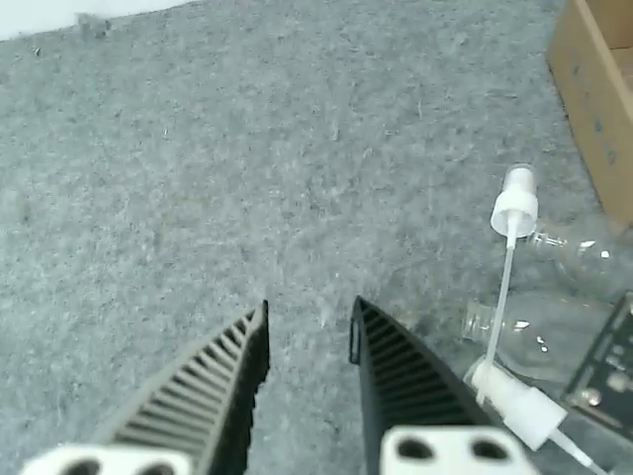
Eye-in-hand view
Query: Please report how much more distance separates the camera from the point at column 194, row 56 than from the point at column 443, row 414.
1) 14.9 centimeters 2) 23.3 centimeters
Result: 2) 23.3 centimeters
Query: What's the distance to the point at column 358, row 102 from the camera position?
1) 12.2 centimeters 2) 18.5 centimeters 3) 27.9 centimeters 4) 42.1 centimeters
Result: 3) 27.9 centimeters
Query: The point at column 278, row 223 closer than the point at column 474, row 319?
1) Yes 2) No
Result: 2) No
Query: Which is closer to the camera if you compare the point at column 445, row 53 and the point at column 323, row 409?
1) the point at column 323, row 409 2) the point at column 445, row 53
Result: 1) the point at column 323, row 409
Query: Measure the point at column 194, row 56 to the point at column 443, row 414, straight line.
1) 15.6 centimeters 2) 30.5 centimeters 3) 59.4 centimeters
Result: 2) 30.5 centimeters
